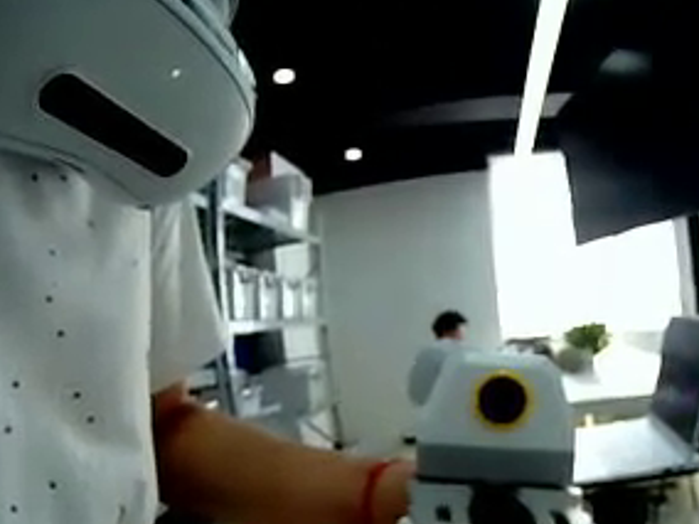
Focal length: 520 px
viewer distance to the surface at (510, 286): 433.1 cm.
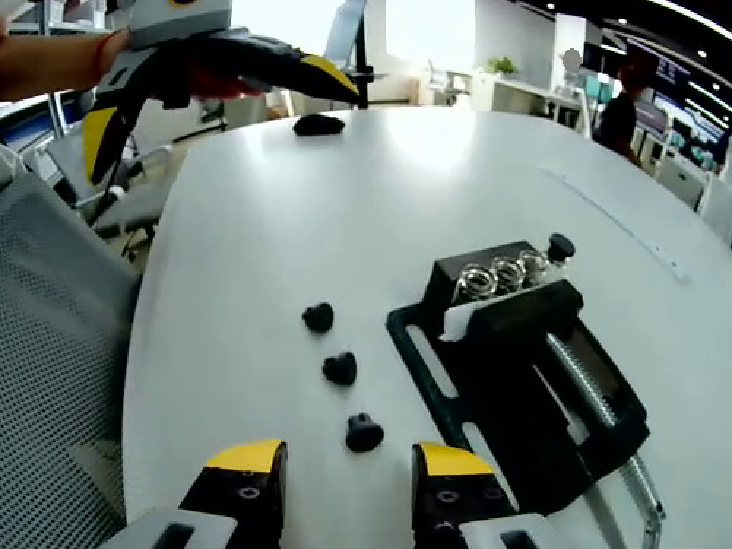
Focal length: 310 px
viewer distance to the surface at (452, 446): 13.3 cm.
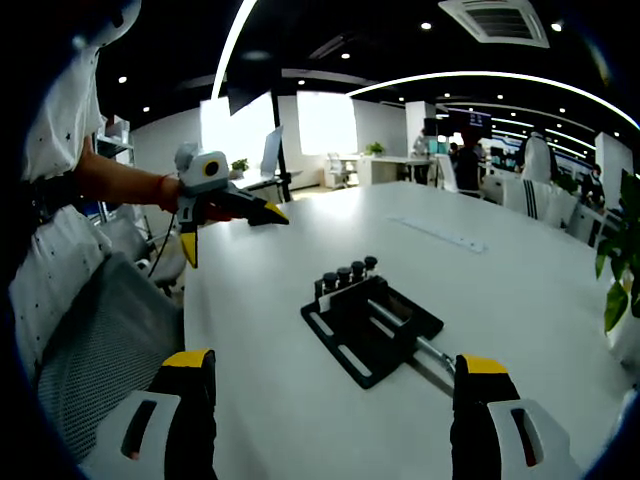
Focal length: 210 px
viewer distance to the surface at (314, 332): 26.0 cm.
